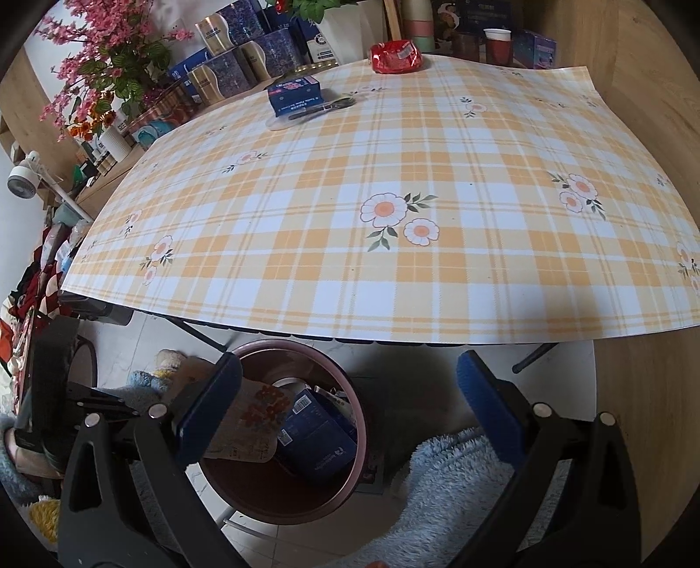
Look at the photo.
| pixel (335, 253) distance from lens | 0.206 meters. |
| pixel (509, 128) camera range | 0.248 meters. |
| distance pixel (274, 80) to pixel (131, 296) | 0.761 meters. |
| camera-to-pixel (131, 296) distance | 0.248 meters. |
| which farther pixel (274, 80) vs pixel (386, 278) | Pixel (274, 80). |
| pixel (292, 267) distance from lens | 0.209 meters. |
